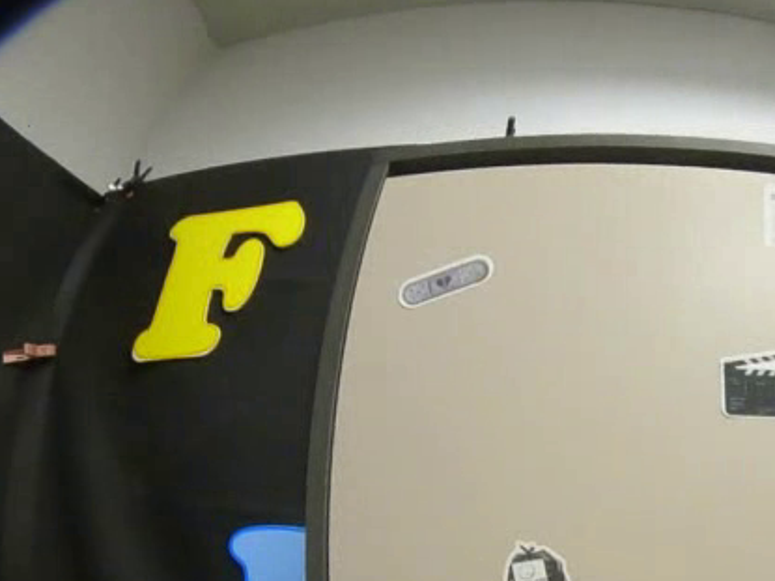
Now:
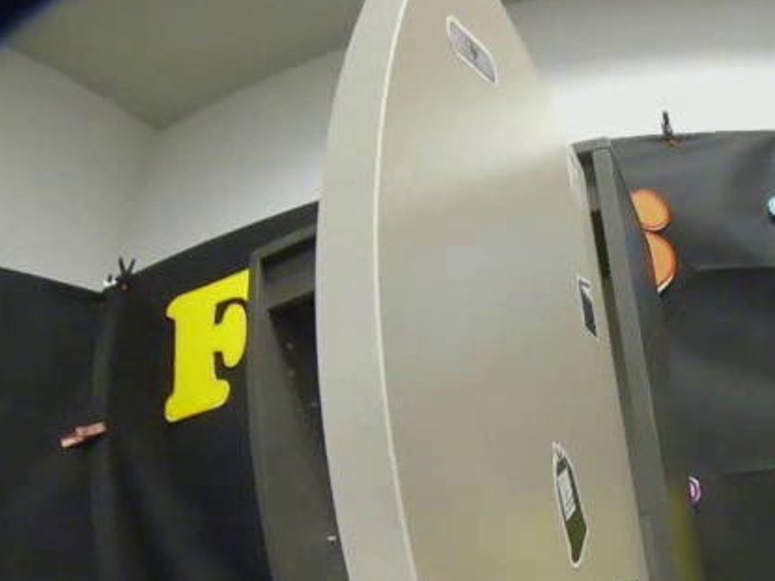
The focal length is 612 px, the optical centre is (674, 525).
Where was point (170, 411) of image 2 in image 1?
[140, 349]
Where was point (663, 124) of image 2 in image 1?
hidden
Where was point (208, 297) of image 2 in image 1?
[223, 225]
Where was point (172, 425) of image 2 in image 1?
[137, 365]
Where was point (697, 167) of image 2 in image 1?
out of view
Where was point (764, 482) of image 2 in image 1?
out of view
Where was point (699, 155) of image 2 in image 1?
out of view
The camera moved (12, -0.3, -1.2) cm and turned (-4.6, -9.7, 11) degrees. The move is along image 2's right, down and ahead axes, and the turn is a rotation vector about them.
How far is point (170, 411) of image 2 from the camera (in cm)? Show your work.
Same point in image 1: (140, 349)
Lens distortion: too large to triangulate
Depth: about 82.2 cm
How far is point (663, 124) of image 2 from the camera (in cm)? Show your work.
Same point in image 1: hidden, so can't triangulate
Depth: about 88.8 cm
